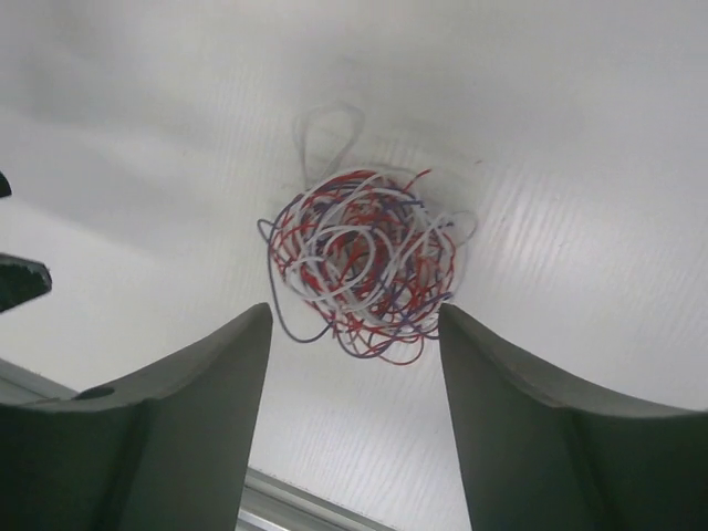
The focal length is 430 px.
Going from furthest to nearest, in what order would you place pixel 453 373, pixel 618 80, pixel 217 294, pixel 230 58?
pixel 217 294
pixel 230 58
pixel 618 80
pixel 453 373

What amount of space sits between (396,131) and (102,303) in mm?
245

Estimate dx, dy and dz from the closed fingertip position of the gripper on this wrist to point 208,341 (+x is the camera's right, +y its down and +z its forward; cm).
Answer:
(-3.6, 0.0, -4.1)

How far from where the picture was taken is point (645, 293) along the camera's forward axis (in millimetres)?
242

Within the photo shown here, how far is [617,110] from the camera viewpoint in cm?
22.6

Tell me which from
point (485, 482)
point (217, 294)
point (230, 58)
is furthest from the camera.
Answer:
point (217, 294)

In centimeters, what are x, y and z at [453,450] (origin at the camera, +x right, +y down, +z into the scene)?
(6.5, 12.0, 28.7)

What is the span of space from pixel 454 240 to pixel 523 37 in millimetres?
115

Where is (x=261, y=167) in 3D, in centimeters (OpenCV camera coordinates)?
(-5.9, -6.5, 27.0)

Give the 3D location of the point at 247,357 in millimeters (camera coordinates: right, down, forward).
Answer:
(-30, 24, 120)

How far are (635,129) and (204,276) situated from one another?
27.2 centimetres

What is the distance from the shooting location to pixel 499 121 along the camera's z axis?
238mm

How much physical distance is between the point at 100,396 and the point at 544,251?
0.769 feet

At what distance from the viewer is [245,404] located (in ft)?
0.387

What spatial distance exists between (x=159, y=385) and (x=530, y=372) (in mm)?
73

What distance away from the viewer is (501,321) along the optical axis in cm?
26.2

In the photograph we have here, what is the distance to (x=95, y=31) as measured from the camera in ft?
0.892

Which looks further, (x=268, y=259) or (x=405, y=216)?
(x=268, y=259)

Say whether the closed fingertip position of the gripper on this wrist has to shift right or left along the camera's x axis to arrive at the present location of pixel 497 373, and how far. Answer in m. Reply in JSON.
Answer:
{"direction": "right", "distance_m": 0.031}

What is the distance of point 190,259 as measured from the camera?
0.294 metres

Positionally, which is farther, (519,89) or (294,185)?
(294,185)

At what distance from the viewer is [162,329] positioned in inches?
12.24

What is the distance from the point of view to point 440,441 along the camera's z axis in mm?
288

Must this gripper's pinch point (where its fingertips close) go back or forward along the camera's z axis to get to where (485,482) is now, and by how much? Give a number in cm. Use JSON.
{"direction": "back", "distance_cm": 5.1}

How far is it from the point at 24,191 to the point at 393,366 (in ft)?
0.952

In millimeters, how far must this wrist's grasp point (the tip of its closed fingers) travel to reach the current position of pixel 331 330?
138
